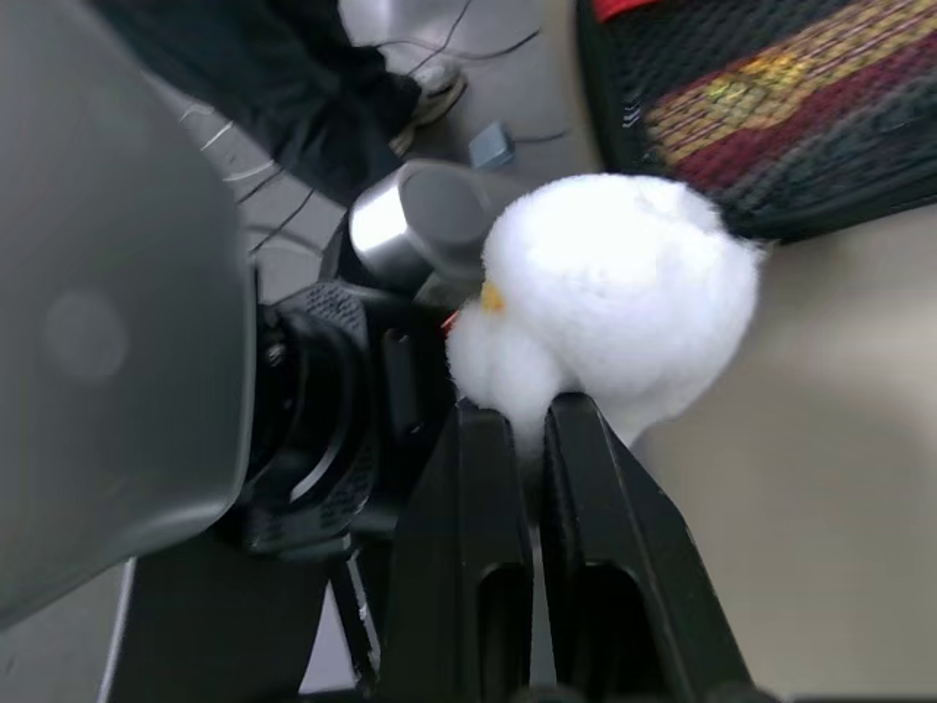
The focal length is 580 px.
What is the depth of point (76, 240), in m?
0.07
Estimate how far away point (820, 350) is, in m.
0.14
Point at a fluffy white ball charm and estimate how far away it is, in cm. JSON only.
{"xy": [615, 299], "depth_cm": 7.7}
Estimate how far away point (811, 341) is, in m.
0.14
